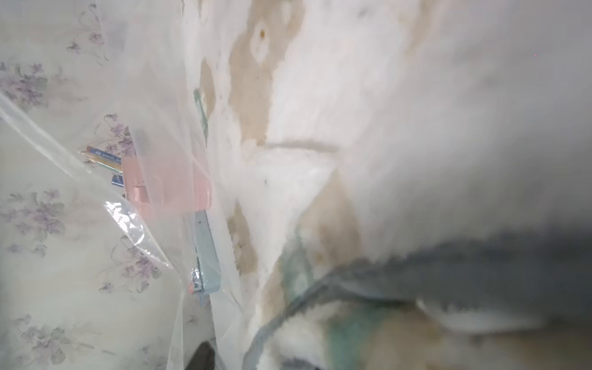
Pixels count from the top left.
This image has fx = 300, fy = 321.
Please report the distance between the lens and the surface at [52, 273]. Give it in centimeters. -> It's about 48.9 cm away.
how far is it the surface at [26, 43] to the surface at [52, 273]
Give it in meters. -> It's about 0.410 m.
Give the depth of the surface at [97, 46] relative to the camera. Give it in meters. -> The camera is 0.568 m from the surface at [97, 46].
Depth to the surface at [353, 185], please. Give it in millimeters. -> The camera is 78 mm from the surface at [353, 185].
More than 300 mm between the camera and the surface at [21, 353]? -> yes
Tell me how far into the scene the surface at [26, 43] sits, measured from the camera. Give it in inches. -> Looks like 19.9 in.
